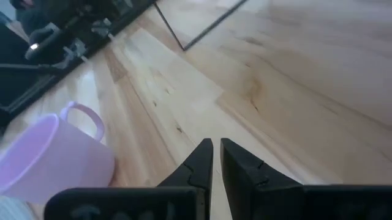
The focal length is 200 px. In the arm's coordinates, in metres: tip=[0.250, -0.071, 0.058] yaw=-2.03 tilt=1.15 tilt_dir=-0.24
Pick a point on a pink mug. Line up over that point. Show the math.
Pink mug: at (49, 159)
Where the gripper would land: (251, 191)
Offset right in the picture ≈ -0.161 m
Offset up in the picture ≈ 0.028 m
Picture right, in the arm's axes = (cos(yaw), sin(yaw)) = (cos(-2.03), sin(-2.03)) = (-0.443, -0.896)
Picture up, in the arm's axes = (-sin(yaw), cos(yaw)) = (0.896, -0.443)
Move = offset right × picture right + offset up × picture up = -0.161 × (-0.443, -0.896) + 0.028 × (0.896, -0.443) = (0.096, 0.132) m
Target = tip + move = (0.250, -0.071) + (0.096, 0.132) = (0.346, 0.061) m
Length of the move = √(0.096² + 0.132²) = 0.163 m
Lined up before the move (within 0.02 m)? 0.163 ≥ 0.02, so no
